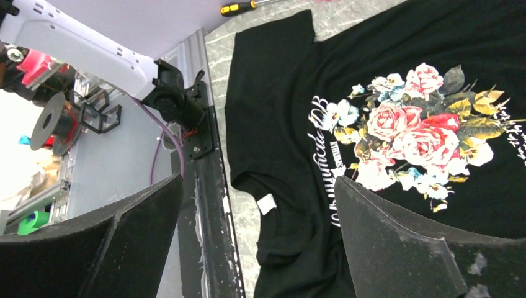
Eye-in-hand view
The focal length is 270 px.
Determine how far the end effector tips are from the garment @ x=382, y=108. Answer in inches. Format: JSON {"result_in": 13.1}
